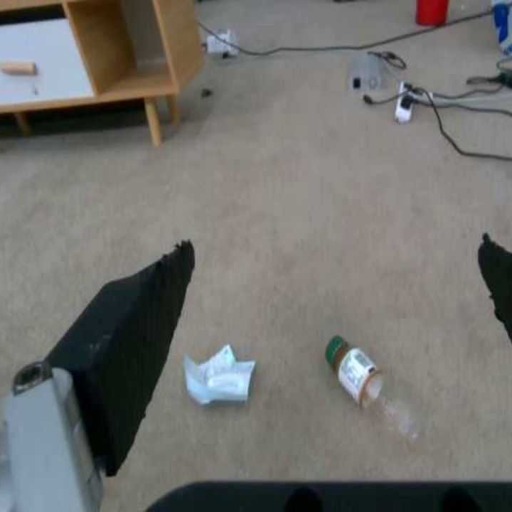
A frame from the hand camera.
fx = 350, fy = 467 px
Q: how wide is the bottle at pixel (356, 370), more than 30 millimetres? (Y/N)
A: Y
Q: How far would I have to move to get from the bottle at pixel (356, 370) to the white power strip at pixel (216, 45) in a straight line? Tell me briefly.
A: Best guess: 1932 millimetres.
Q: Which has more distance from the camera: the white tissue at pixel (221, 377) or the white power strip at pixel (216, 45)? Answer in a sentence.
A: The white power strip is further away.
